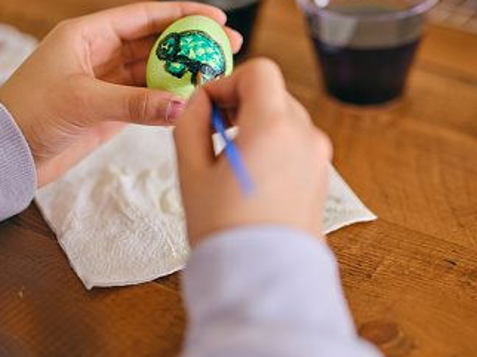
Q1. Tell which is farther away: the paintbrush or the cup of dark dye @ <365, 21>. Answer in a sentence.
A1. My answer is the cup of dark dye.

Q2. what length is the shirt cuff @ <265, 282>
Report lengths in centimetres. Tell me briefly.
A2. Maybe 6.3cm.

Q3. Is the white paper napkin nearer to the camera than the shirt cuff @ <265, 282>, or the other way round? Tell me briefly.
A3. the shirt cuff

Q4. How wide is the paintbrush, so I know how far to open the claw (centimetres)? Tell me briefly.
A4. 0.5cm wide.

